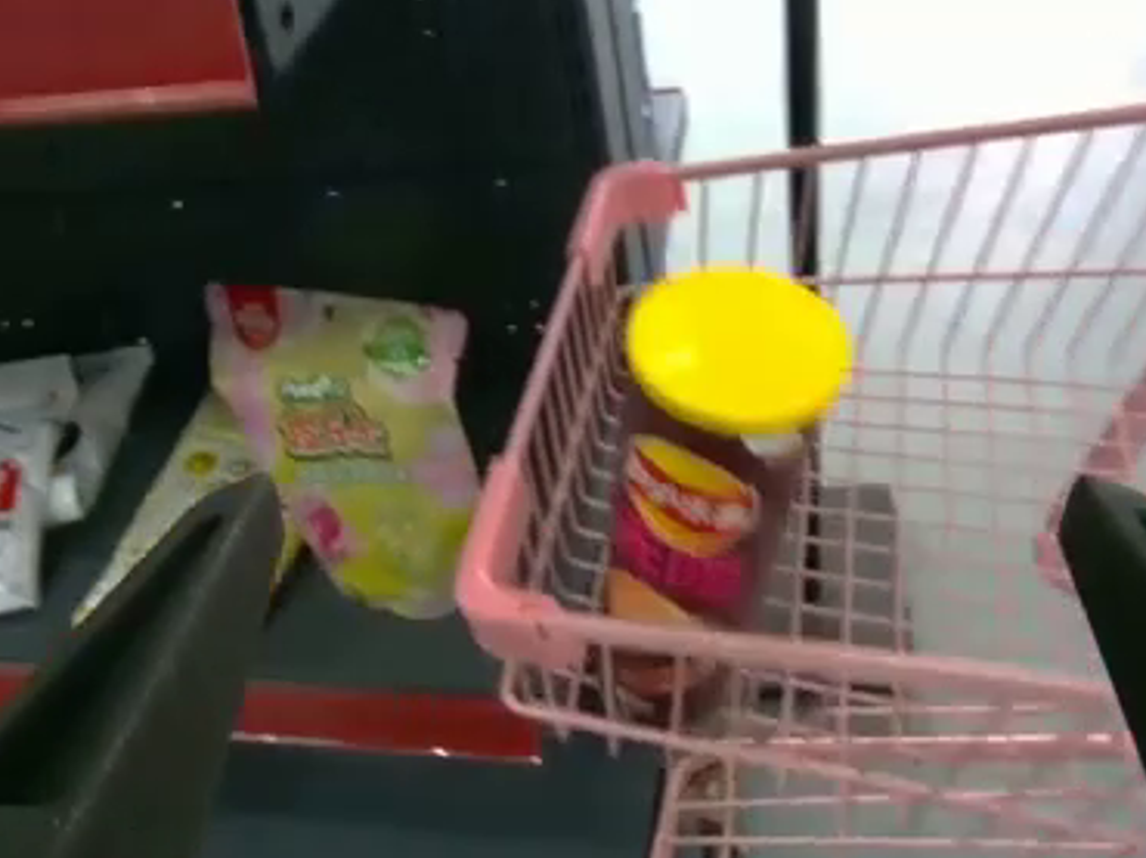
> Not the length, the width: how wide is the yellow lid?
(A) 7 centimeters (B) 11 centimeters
A
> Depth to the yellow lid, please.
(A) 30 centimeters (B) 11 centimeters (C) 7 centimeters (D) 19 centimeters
A
